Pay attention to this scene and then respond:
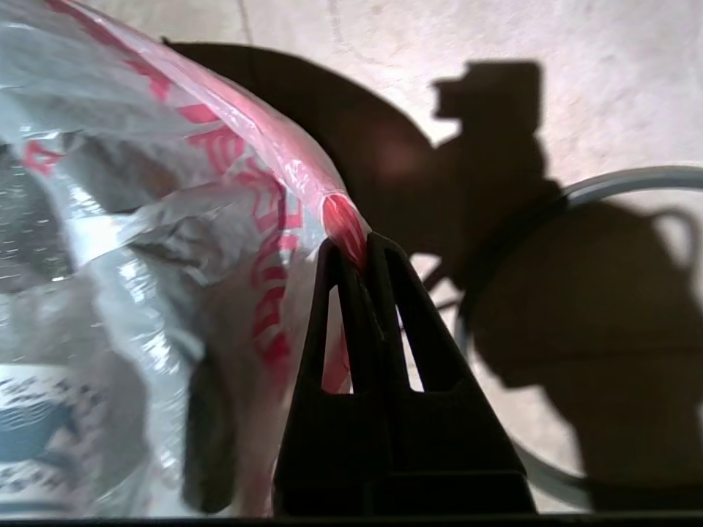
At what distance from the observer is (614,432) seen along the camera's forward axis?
0.352m

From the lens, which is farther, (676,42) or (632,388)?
(632,388)

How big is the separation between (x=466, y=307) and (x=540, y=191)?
96mm

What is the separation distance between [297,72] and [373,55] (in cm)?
5.6

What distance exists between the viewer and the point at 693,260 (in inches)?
12.21

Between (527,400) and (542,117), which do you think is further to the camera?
(527,400)

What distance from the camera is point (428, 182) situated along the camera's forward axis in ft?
1.100

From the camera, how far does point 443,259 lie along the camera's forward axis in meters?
0.348

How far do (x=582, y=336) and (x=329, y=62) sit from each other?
263 mm

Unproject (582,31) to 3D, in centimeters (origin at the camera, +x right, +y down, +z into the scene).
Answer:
(13.9, -14.0, 28.9)

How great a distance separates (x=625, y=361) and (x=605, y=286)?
0.188 ft

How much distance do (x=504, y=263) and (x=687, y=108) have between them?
14.0cm

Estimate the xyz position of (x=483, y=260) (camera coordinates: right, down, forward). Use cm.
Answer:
(9.4, -0.2, 34.0)

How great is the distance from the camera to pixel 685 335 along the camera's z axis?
32.3 centimetres

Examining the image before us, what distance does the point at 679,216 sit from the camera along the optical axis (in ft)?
0.999

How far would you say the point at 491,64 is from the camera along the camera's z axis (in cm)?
30.5

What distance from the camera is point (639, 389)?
1.115 feet

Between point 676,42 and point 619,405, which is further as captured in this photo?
point 619,405

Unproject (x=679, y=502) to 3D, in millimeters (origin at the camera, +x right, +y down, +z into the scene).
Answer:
(246, 180, 361)

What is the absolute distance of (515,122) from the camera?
0.312m

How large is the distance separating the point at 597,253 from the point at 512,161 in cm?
8.4
